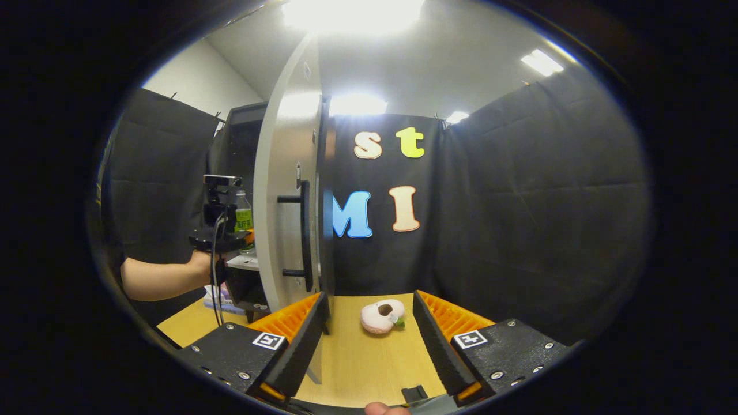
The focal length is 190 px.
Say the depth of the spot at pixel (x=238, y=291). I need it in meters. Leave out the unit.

0.439

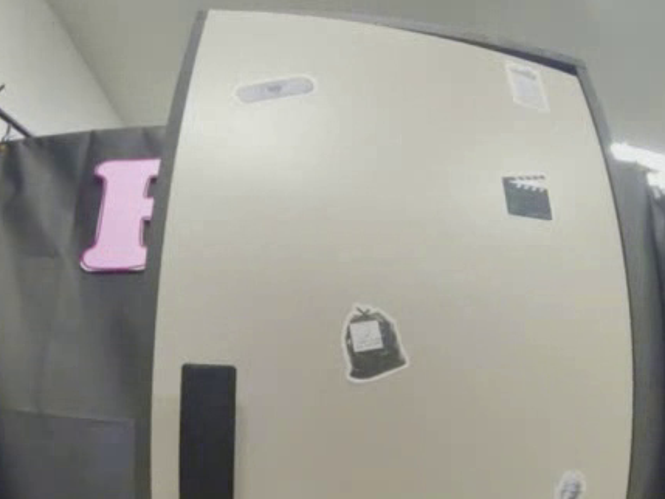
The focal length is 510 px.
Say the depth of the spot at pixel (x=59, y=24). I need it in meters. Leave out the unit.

2.190

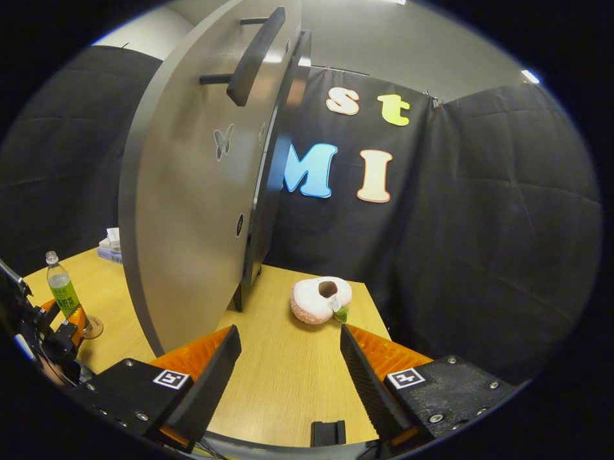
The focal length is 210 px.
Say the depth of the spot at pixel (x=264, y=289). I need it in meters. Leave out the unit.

0.625

